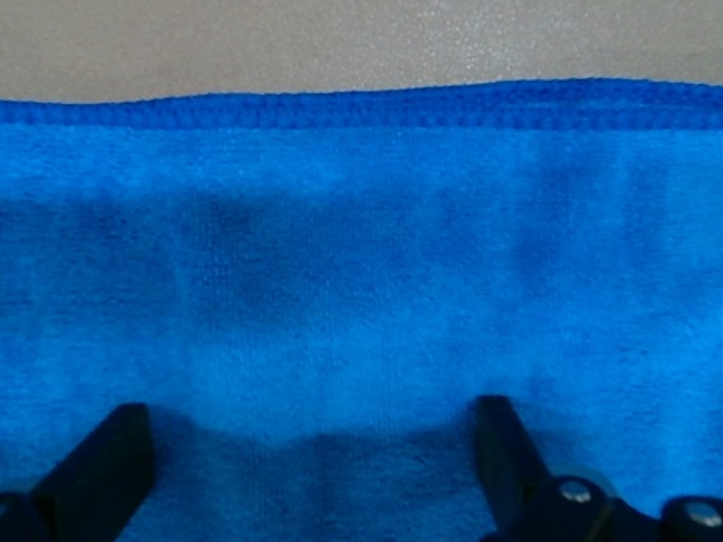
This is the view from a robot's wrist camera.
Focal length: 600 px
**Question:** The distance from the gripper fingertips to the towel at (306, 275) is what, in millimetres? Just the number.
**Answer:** 46

